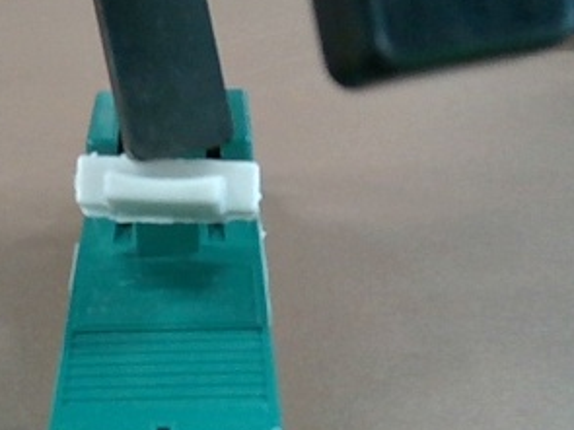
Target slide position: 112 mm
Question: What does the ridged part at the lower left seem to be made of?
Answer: It seems to be made of plastic.

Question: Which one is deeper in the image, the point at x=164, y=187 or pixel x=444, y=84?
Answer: pixel x=444, y=84

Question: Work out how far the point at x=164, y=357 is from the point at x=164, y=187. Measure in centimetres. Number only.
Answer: 3

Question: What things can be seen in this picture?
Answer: green device with white bar, dark gripper fingers, brown surface

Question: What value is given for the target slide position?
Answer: 112 mm

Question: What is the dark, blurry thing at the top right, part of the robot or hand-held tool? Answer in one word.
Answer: finger

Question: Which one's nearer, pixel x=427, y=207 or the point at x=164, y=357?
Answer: point at x=164, y=357

